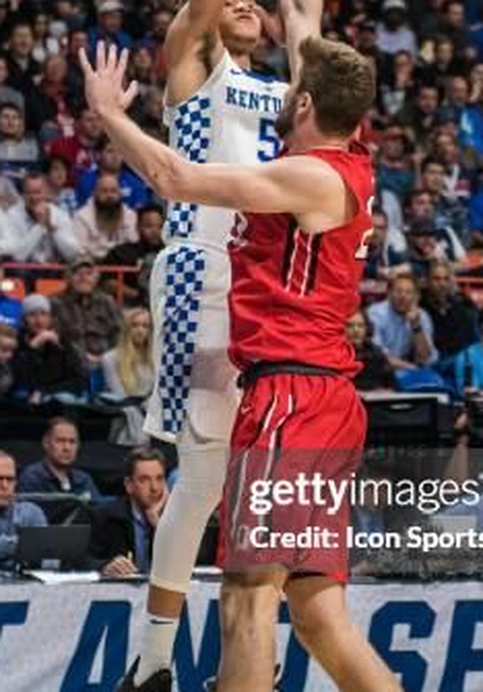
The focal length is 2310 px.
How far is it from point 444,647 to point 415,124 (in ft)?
29.8

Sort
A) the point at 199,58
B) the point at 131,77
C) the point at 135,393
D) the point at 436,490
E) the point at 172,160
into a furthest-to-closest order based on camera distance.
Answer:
the point at 131,77 → the point at 135,393 → the point at 436,490 → the point at 199,58 → the point at 172,160

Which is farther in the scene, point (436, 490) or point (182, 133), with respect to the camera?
point (436, 490)

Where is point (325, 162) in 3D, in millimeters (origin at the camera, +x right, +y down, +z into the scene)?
(243, -533, 6690)

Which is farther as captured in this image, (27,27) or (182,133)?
(27,27)

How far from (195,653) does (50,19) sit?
923 cm

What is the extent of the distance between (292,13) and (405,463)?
5070 millimetres

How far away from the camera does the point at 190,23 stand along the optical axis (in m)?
7.41

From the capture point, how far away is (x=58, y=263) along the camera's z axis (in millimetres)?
16609

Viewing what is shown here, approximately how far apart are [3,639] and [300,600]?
4.81 metres

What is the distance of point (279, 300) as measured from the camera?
676 cm

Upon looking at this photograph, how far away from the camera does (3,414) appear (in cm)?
1460

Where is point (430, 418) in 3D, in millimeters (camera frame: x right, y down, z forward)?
(1170, 448, 14283)

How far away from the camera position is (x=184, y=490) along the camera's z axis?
7557 mm

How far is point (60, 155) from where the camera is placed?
17782mm

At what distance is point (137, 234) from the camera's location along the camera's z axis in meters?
17.0

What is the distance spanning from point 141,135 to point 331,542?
133 cm

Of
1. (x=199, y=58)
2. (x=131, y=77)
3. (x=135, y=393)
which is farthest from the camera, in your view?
(x=131, y=77)

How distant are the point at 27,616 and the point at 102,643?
385mm

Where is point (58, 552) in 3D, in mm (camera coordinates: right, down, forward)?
(-916, 1036, 11637)

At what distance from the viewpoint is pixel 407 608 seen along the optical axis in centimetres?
1170

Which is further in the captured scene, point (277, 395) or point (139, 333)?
point (139, 333)

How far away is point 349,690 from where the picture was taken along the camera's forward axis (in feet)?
21.7
